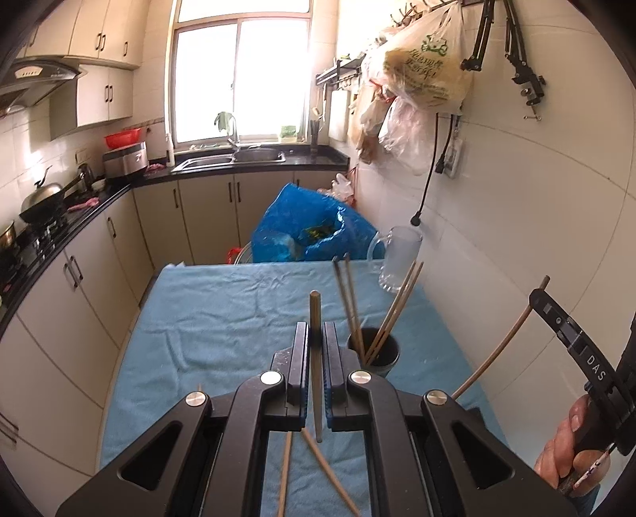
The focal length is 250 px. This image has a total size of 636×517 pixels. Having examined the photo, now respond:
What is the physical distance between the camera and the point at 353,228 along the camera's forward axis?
783 mm

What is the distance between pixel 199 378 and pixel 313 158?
1560 mm

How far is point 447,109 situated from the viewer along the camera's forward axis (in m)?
0.460

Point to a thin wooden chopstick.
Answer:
[315, 318]

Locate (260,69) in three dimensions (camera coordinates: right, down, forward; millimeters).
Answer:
(-439, -1569, 1446)

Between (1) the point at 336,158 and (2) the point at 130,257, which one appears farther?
(1) the point at 336,158

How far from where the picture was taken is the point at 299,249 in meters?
0.906

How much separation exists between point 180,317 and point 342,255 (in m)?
0.492

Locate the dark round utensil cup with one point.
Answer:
[380,354]

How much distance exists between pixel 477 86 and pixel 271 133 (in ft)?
5.701

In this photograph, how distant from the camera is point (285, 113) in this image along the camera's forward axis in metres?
1.717

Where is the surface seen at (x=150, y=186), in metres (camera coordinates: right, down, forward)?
(-1.065, -0.510, 1.248)

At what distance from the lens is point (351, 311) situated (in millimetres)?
346

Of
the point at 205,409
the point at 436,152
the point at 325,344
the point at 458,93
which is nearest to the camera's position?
the point at 205,409

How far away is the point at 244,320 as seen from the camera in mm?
488

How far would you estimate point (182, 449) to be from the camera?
0.043 m

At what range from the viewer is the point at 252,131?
176.1cm

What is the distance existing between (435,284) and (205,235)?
1.425m

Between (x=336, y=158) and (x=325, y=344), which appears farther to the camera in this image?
(x=336, y=158)
